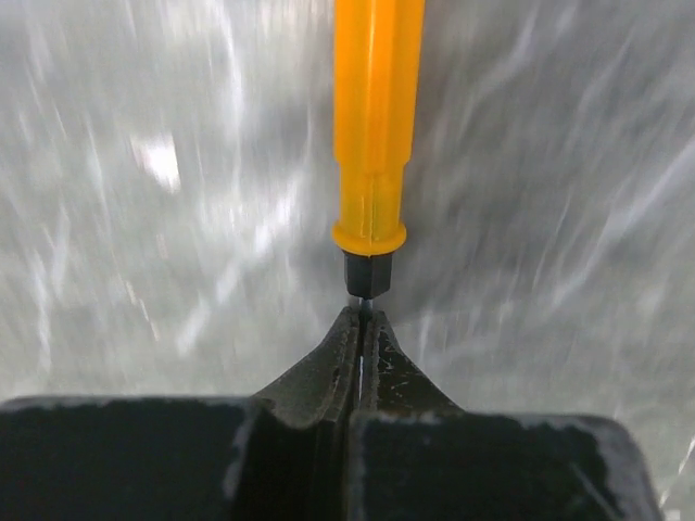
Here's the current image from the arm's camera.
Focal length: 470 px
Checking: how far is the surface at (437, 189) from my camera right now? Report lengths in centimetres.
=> 12.5
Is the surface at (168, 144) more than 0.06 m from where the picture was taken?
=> Yes.
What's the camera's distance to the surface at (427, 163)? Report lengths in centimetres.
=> 12.2
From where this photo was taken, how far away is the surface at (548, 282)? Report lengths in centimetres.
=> 13.9
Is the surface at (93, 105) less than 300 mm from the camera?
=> Yes.
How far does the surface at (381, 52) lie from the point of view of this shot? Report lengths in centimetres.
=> 9.1
